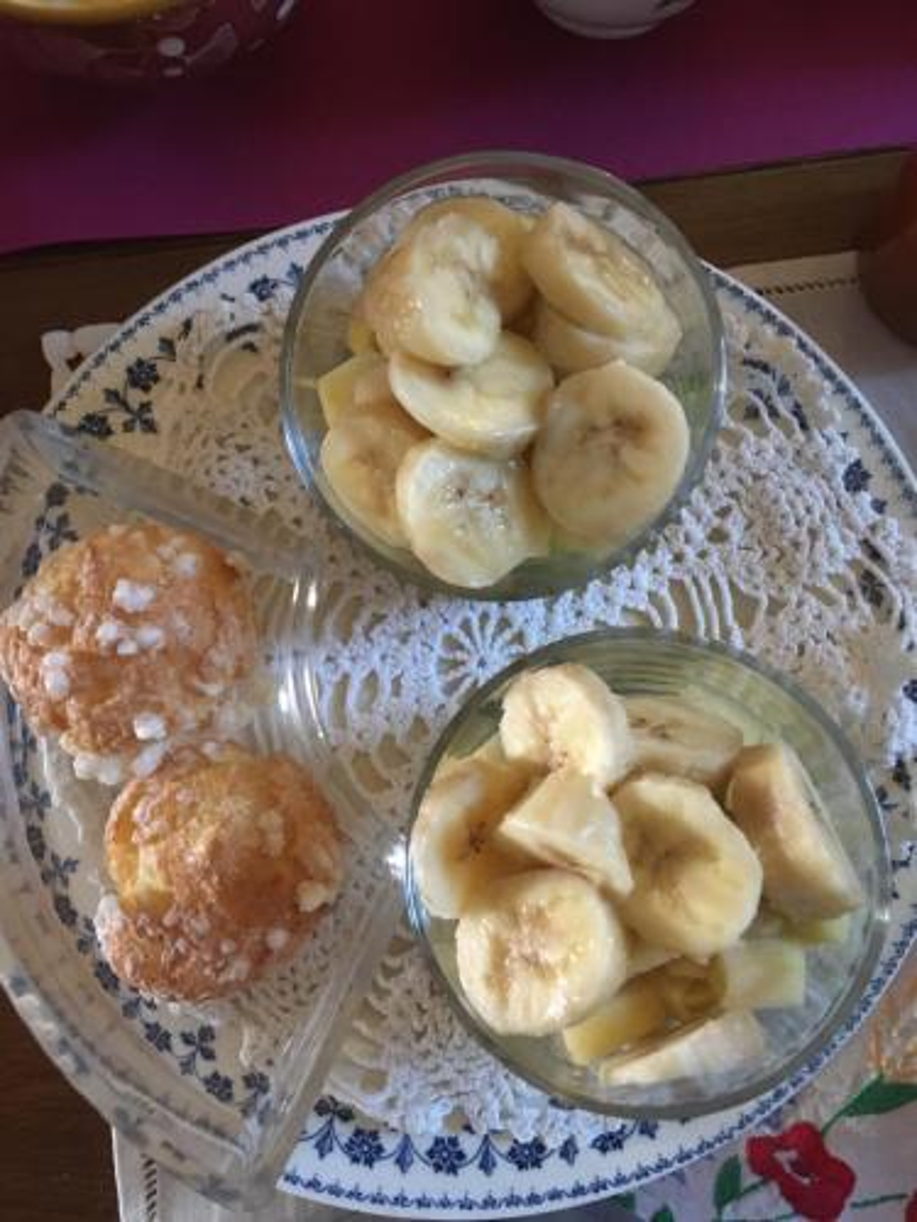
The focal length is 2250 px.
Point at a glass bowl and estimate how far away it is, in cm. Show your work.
Position in the image: (759, 722)
Edge pixels: (681, 639), (705, 1113)
Size in the image = √((705 - 681)² + (1113 - 639)²) = 475 px
Actual size ≈ 9.1 cm
Distance = focal length × actual size / size in the image = 2250 × 9.1 / 475 = 43.1 cm
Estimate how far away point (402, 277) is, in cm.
42.4
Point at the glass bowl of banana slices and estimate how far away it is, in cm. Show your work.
Position in the image: (646, 873)
Edge pixels: (495, 678), (798, 1069)
Size in the image = √((798 - 495)² + (1069 - 678)²) = 495 px
Actual size ≈ 9.1 cm
Distance = focal length × actual size / size in the image = 2250 × 9.1 / 495 = 41.4 cm
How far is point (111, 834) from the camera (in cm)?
46.0
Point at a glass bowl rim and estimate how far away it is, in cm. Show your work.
Position in the image: (874, 932)
Edge pixels: (556, 643), (776, 1103)
Size in the image = √((776 - 556)² + (1103 - 643)²) = 510 px
Actual size ≈ 9.5 cm
Distance = focal length × actual size / size in the image = 2250 × 9.5 / 510 = 41.9 cm
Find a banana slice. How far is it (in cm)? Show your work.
Position in the image: (685, 866)
Edge pixels: (649, 773), (717, 951)
Size in the image = √((717 - 649)² + (951 - 773)²) = 191 px
Actual size ≈ 3.4 cm
Distance = focal length × actual size / size in the image = 2250 × 3.4 / 191 = 40.1 cm
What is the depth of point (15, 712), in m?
0.472
